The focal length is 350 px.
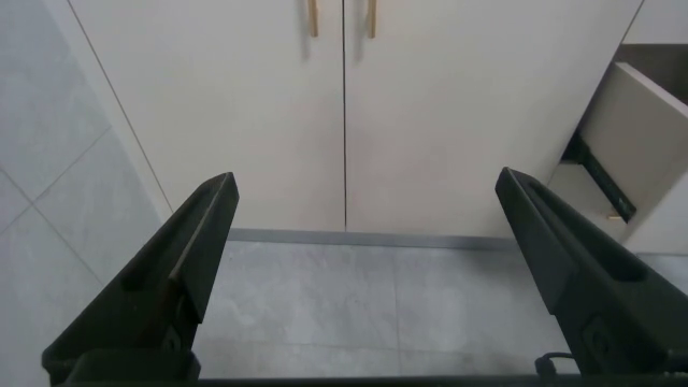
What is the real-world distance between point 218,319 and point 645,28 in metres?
0.948

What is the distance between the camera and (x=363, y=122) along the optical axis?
2.055ft

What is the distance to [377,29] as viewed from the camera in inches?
20.25

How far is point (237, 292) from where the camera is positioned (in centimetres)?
86.6

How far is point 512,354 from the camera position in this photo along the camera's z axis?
74.2 cm

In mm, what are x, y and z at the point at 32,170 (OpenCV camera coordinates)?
(-456, -40, 512)

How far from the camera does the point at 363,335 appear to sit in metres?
0.782

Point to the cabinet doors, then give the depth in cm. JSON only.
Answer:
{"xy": [344, 108], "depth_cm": 61.0}

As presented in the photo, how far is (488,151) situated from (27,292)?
790mm

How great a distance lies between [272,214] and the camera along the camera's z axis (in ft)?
2.658

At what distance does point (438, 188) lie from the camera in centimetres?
72.7

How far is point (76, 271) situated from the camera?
604mm

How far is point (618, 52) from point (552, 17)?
0.134 metres

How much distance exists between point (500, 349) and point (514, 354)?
1.13 inches

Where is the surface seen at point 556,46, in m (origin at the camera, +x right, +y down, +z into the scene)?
(0.319, -0.224, 0.516)

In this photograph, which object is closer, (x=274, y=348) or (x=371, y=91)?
(x=371, y=91)

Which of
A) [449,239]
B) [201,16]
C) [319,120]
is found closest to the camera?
[201,16]

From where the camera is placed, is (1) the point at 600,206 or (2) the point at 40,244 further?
(1) the point at 600,206
